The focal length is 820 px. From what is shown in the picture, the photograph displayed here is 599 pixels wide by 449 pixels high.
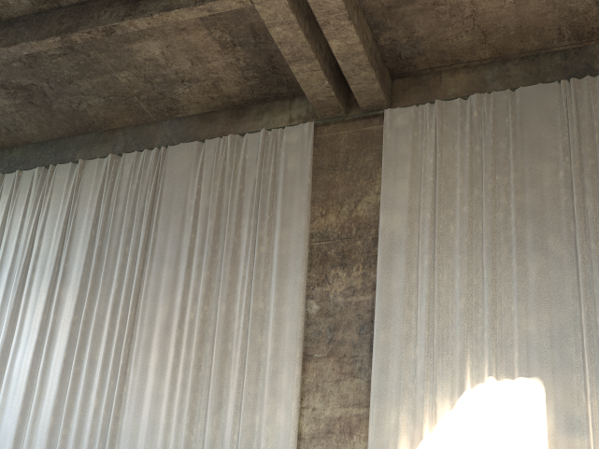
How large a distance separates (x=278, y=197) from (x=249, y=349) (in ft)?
7.82

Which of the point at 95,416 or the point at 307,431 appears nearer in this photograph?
the point at 307,431

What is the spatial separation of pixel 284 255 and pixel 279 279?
1.25 ft

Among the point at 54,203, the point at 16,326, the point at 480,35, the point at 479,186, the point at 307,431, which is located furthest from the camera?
the point at 54,203

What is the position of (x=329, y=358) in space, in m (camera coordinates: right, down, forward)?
(0.39, 1.74, 10.54)

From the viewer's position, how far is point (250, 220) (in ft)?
39.2

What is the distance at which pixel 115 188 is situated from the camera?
1329 cm

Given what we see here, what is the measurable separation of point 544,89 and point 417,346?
13.2 feet

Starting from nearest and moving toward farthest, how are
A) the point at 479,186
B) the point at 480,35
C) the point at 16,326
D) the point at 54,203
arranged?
the point at 479,186 → the point at 480,35 → the point at 16,326 → the point at 54,203

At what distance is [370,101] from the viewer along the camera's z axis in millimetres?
12131

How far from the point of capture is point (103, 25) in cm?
1134

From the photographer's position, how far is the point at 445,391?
31.4 feet

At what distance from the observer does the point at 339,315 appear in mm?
10819

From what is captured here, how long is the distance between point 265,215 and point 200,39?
2.66 metres

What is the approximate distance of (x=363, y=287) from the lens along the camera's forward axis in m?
10.9

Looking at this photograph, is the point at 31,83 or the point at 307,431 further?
the point at 31,83

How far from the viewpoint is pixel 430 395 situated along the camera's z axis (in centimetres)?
964

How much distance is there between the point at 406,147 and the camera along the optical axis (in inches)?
455

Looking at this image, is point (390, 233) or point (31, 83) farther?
point (31, 83)

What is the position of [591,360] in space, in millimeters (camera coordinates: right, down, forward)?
(3324, 1545, 9043)

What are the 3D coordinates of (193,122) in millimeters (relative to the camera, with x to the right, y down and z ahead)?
(-1673, -1609, 13600)

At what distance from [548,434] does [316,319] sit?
136 inches

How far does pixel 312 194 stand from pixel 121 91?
3.63m
